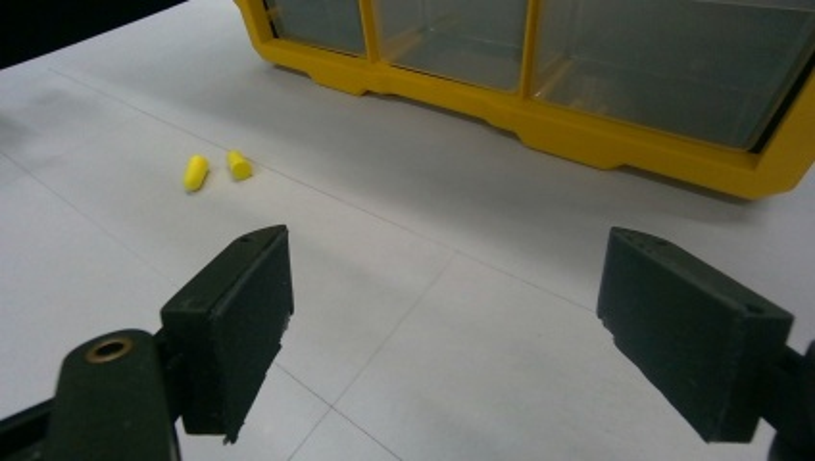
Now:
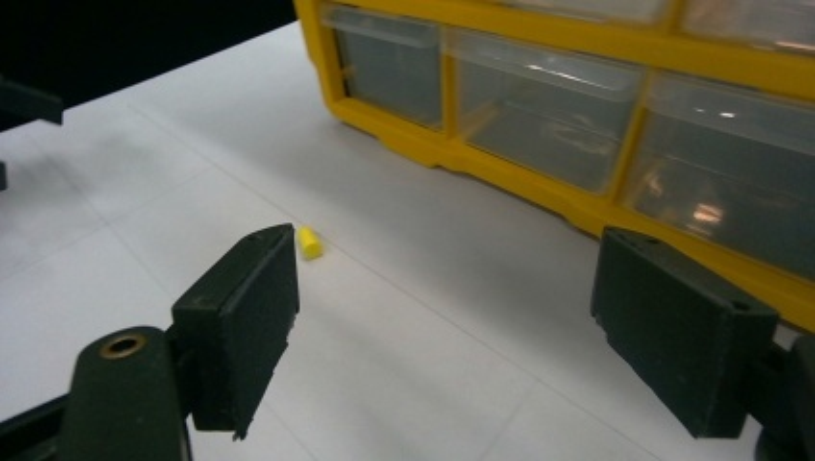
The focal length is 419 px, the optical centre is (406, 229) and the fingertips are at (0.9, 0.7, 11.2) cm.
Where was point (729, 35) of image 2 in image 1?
out of view
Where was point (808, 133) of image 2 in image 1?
out of view
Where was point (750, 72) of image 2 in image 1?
out of view
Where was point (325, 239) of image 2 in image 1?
[255, 162]
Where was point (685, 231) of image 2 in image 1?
[594, 114]
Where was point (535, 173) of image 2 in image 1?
[455, 84]
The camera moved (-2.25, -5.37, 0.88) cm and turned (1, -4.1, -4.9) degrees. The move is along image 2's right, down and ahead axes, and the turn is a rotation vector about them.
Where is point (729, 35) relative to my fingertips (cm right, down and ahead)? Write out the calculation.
Same point in image 1: out of view, so can't triangulate
Depth by eye ≈ 16.8 cm
Right of the camera ≈ 13.1 cm
Down from the camera ≈ -7.9 cm
Offset = (right, down, depth) - fingertips = (13.1, -7.9, 16.8) - (0.9, 0.7, 11.2) = (12.2, -8.6, 5.6) cm
Between the fingers? no
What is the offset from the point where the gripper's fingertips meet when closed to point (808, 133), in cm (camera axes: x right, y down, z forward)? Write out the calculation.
Same point in image 1: out of view, so can't triangulate
Depth by eye ≈ 16.4 cm
Right of the camera = (x - centre x) · depth / focal length = (808 - 406) · 16.4 / 419 = 15.7 cm
Down from the camera = (y - centre y) · depth / focal length = (133 - 229) · 16.4 / 419 = -3.8 cm
Offset = (right, down, depth) - fingertips = (15.7, -3.8, 16.4) - (0.9, 0.7, 11.2) = (14.8, -4.5, 5.2) cm
Between the fingers? no
